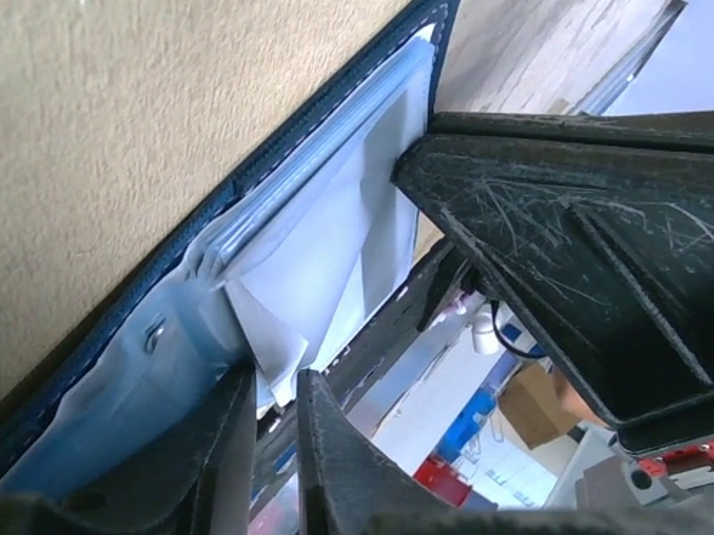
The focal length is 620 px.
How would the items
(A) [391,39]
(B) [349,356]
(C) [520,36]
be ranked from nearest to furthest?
(A) [391,39], (C) [520,36], (B) [349,356]

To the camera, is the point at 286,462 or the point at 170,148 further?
the point at 286,462

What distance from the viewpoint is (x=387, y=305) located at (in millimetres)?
276

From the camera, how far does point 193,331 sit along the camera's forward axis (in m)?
0.11

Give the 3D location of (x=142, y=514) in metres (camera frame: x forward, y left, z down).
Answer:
(0.063, 0.023, 0.026)

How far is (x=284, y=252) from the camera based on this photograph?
124 millimetres

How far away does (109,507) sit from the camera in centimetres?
6.6

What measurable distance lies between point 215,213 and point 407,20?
4.9 cm

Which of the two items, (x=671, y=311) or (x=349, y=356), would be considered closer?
(x=671, y=311)

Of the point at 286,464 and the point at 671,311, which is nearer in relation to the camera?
the point at 671,311

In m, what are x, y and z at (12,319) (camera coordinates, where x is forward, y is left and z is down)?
(0.069, 0.041, 0.006)

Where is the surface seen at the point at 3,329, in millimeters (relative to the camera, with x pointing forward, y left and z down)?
(69, 42, 7)

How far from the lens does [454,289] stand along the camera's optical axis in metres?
0.41

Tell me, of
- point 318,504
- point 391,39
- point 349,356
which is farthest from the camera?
point 349,356

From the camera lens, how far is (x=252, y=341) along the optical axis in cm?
13.5

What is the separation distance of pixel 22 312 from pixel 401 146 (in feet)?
0.28

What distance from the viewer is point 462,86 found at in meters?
0.17

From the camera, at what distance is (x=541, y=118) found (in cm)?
13.6

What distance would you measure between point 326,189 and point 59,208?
2.46 inches

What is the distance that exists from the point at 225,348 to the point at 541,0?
13.3 centimetres

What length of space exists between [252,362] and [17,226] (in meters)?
0.08

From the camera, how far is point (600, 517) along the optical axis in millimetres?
34

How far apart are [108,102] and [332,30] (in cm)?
4.1
